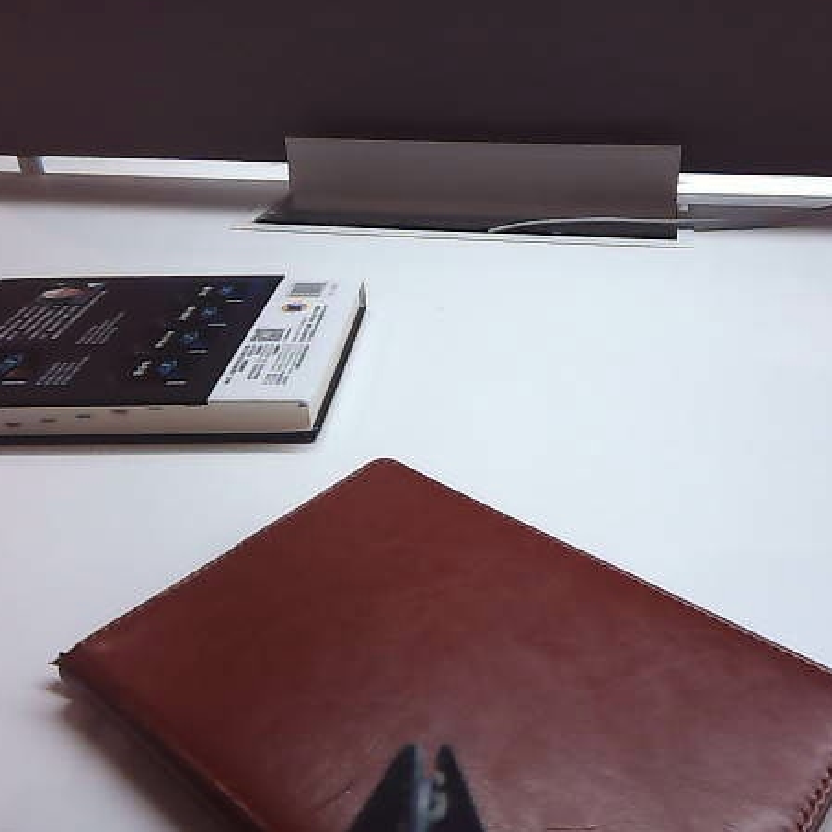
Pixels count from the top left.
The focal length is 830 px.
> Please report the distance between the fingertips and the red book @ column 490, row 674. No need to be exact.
~17 cm
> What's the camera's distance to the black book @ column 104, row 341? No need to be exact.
~48 cm
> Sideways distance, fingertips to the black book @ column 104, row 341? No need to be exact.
left: 22 cm
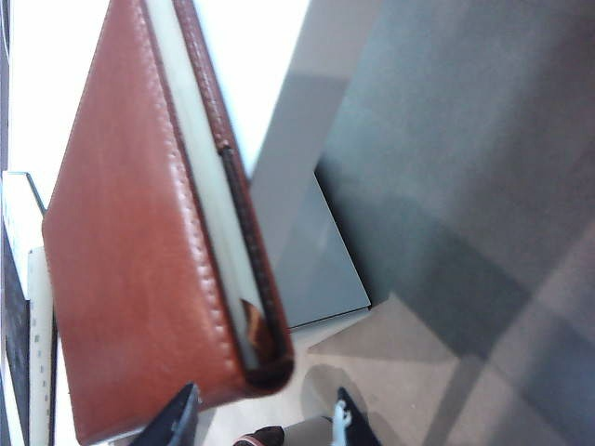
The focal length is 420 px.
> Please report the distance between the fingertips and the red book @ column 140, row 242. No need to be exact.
~7 cm
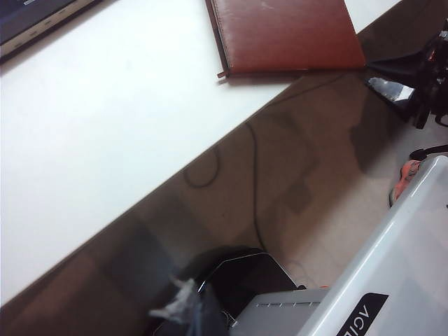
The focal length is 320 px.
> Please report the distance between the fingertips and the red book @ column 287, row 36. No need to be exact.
~40 cm
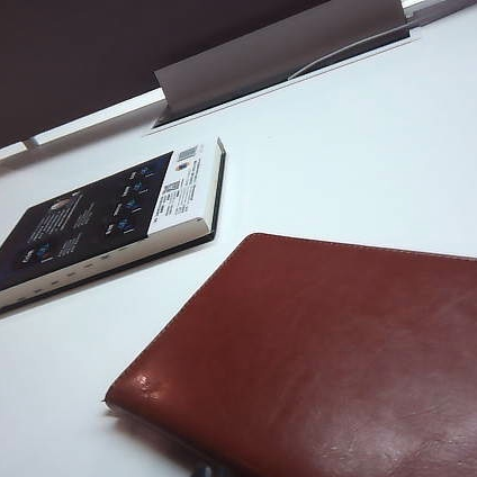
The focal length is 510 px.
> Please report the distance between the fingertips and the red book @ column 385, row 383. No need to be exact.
~14 cm
